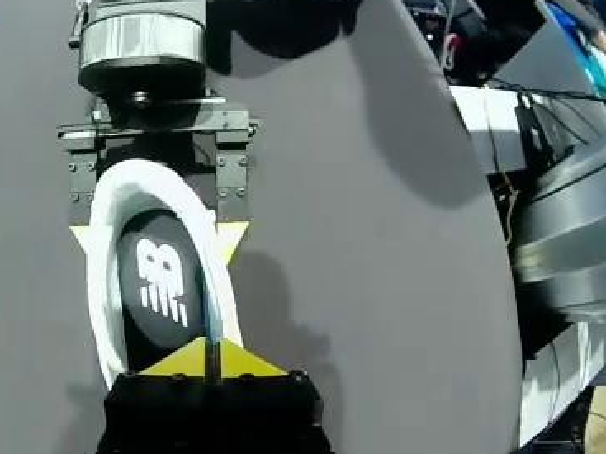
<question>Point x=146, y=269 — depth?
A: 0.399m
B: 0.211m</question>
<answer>B</answer>
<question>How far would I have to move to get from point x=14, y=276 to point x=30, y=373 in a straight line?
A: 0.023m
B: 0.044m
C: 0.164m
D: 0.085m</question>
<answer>D</answer>
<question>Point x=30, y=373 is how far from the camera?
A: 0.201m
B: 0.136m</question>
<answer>A</answer>
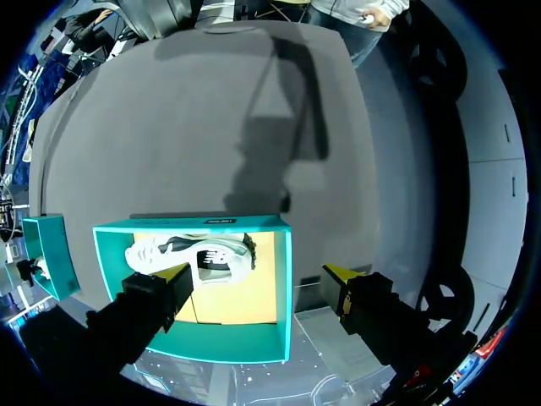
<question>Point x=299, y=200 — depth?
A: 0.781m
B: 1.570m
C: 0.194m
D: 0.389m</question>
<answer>D</answer>
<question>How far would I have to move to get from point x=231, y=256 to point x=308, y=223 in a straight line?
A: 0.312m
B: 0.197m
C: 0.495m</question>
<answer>B</answer>
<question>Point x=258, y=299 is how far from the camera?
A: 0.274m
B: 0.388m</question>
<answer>B</answer>
